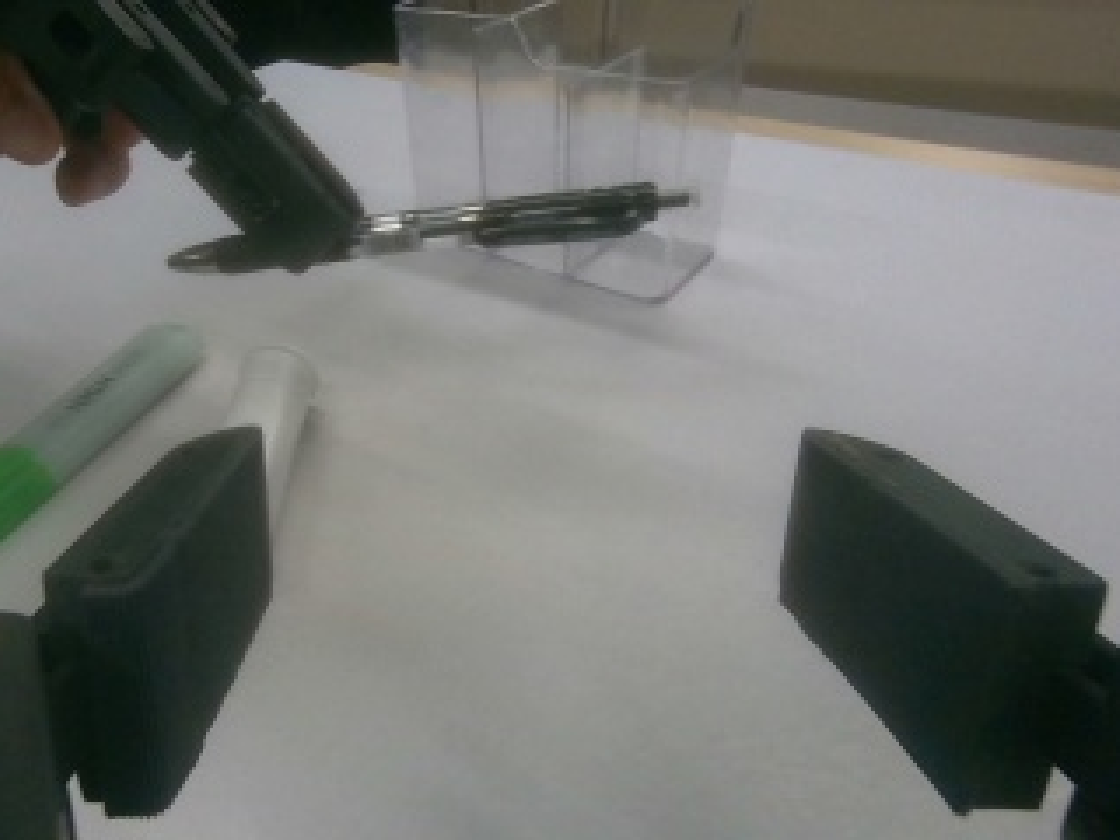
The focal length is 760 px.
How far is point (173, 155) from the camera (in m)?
0.186
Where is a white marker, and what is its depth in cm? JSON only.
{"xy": [274, 407], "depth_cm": 23.2}
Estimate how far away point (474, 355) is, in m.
0.286
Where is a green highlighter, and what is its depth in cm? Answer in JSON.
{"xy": [47, 449], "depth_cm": 23.7}
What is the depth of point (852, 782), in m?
0.154
